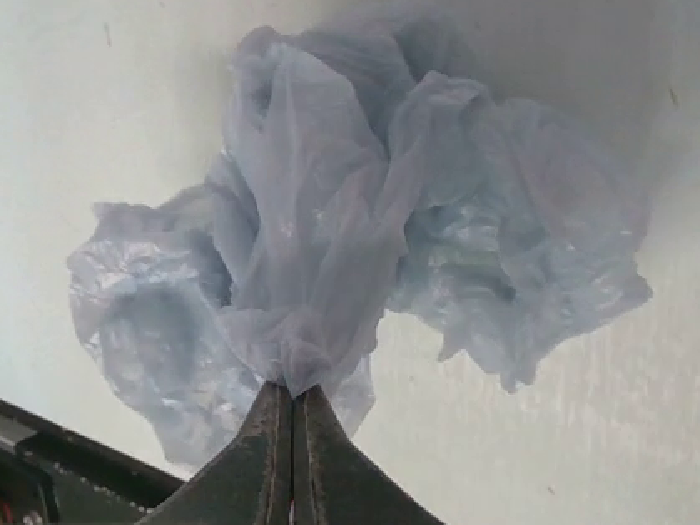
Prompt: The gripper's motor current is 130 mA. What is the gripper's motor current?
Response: 130 mA

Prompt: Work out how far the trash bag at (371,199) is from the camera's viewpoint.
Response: 158 millimetres

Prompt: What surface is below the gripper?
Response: It is a plain, pale, off-white surface with a few small marks.

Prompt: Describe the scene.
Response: A dark two-fingered gripper reaches in from the bottom and pinches a crumpled, translucent, bluish-grey plastic bag. The bag spreads out to both sides over a pale surface. A dark edge or rail runs across the lower left corner.

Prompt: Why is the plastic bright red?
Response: It isn't red; the crumpled plastic is a pale bluish grey.

